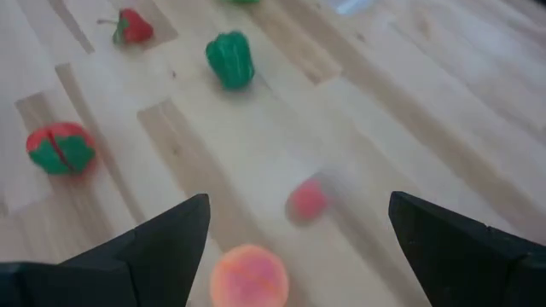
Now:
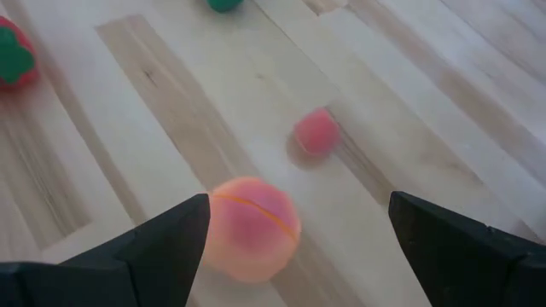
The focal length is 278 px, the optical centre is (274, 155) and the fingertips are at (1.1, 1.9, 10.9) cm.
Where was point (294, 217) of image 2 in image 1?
[281, 279]
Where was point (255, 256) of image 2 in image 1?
out of view
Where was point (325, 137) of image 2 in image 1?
[314, 204]
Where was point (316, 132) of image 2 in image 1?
[307, 200]
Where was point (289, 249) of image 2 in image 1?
[275, 306]
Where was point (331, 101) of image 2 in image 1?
[324, 166]
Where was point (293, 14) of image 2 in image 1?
[294, 85]
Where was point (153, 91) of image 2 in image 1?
[180, 167]
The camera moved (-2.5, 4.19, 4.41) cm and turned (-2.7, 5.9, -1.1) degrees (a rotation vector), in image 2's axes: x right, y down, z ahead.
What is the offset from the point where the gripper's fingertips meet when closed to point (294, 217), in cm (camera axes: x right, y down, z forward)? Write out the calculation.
Same point in image 1: (281, 279)
Lens distortion: small
Without the rotation = (281, 279) rotated by (2.7, -5.9, 1.1) degrees = (250, 264)
Shift in y = 264 − 217 = 47 px
Pixels from centre = 264 − 155 = 109 px
Depth = (focal length × move down − pixels from centre × move ahead) ÷ shift = (278 × 4.19 − 109 × 4.41) ÷ 47 = (1164.82 − 480.69) ÷ 47 = 684.13 ÷ 47 = 14.6 cm
Right of the camera = (x − centre x) × depth ÷ focal length = (294 − 274) × 14.6 ÷ 278 = 1.1 cm
Down from the camera = (y − centre y) × depth ÷ focal length = (217 − 155) × 14.6 ÷ 278 = 3.3 cm
From the fingertips = (right, down, depth) − fingertips = (1.1, 3.3, 14.6) − (1.1, 1.9, 10.9) = (0.0, 1.4, 3.7) cm
Between the fingers? no
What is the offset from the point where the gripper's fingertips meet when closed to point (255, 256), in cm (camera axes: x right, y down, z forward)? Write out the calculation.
Same point in image 1: out of view, so can't triangulate
Depth by eye ≈ 12.6 cm
Right of the camera = (x − centre x) × depth ÷ focal length = (255 − 274) × 12.6 ÷ 278 = -0.9 cm
Down from the camera = (y − centre y) × depth ÷ focal length = (256 − 155) × 12.6 ÷ 278 = 4.6 cm
From the fingertips = (right, down, depth) − fingertips = (-0.9, 4.6, 12.6) − (1.1, 1.9, 10.9) = (-2.0, 2.7, 1.7) cm
Between the fingers? no
